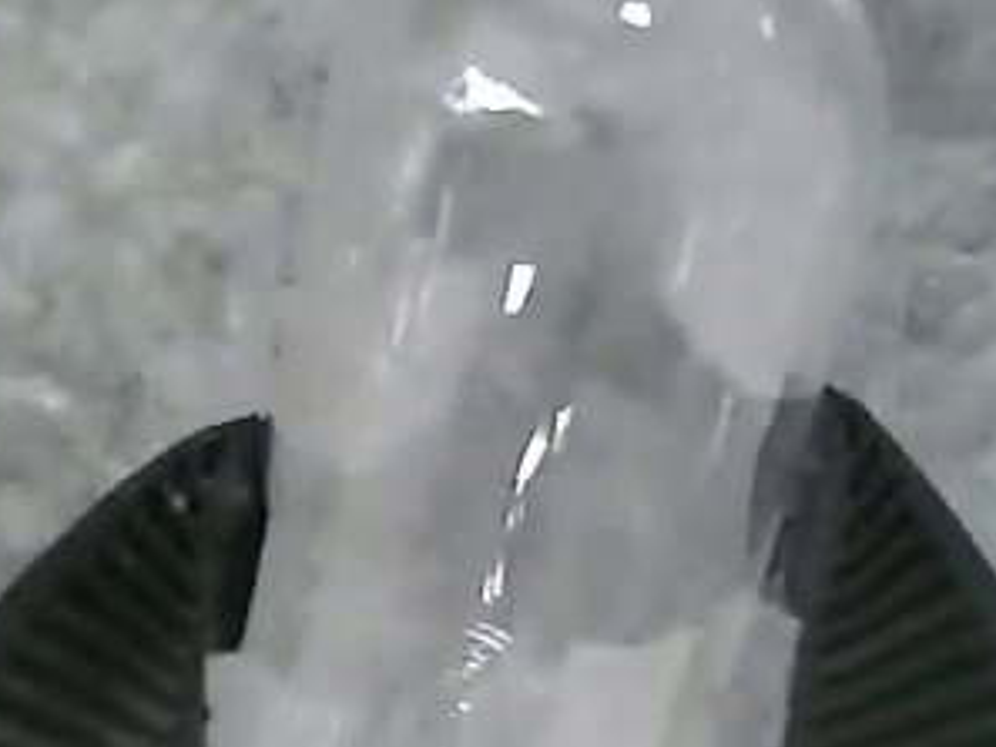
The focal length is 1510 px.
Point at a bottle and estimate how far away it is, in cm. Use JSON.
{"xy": [605, 118], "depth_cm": 12.9}
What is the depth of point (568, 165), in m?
0.13
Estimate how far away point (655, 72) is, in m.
0.13
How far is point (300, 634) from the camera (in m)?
0.14
